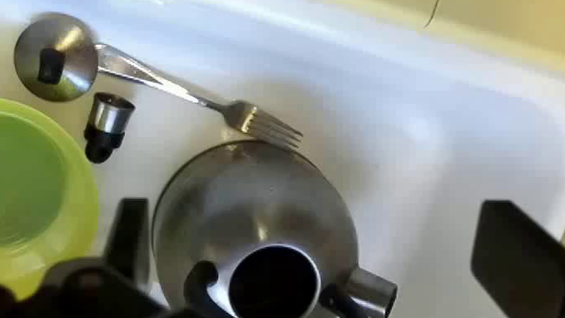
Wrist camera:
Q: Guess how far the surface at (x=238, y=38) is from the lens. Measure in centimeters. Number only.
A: 55.3
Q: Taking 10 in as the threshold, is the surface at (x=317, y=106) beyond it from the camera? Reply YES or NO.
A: YES.
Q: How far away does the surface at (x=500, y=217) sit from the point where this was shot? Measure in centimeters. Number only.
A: 15.7
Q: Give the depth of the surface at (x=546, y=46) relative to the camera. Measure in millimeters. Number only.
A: 442
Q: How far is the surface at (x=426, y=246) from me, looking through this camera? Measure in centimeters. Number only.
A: 63.5
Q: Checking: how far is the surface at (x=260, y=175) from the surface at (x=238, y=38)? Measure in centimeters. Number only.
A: 12.7
